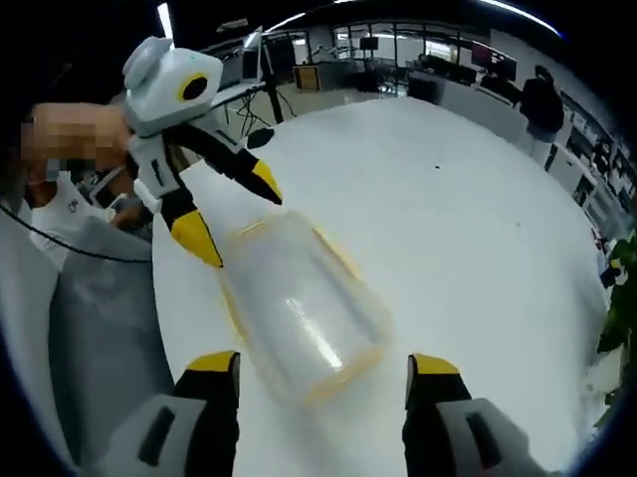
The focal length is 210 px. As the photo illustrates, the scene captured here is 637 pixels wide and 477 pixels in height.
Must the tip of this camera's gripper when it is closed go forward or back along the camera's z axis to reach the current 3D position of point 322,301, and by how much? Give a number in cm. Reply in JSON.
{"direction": "forward", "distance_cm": 11.0}

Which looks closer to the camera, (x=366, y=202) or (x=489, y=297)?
(x=489, y=297)

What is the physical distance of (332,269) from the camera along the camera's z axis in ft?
0.857

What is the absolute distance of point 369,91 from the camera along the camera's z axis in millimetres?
3475

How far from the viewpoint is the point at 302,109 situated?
2.823 metres

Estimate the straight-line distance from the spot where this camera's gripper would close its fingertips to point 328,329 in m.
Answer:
0.095

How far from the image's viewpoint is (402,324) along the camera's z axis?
8.30 inches

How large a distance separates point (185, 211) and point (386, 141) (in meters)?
0.483

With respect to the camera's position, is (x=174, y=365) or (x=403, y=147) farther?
(x=403, y=147)

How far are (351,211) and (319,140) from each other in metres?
0.276

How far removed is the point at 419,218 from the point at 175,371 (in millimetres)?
413

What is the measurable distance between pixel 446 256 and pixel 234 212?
1.145 ft

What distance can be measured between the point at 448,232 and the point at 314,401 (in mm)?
290

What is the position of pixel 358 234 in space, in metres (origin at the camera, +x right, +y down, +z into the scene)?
(0.055, -0.027, 0.289)

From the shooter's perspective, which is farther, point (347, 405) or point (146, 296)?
point (146, 296)

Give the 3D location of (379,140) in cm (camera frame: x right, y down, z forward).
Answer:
(15.0, -28.1, 45.3)

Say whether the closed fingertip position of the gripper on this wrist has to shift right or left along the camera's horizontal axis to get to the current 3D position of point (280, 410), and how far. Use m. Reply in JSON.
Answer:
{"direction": "left", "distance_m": 0.052}

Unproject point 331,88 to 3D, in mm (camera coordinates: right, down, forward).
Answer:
(286, -3811, 3750)

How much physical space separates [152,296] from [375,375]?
37.2cm

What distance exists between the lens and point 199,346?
21.5 cm

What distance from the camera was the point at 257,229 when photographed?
0.317 meters

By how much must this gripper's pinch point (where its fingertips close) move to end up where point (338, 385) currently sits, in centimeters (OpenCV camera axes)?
(0.8, 7.8, 5.5)

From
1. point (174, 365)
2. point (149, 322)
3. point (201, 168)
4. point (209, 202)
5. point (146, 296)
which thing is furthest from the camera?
point (201, 168)

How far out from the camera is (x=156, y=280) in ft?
0.920

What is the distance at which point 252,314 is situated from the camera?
0.776ft

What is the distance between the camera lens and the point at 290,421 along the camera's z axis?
0.161 m

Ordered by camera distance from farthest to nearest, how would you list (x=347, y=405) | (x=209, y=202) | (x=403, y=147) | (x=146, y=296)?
(x=403, y=147), (x=209, y=202), (x=146, y=296), (x=347, y=405)
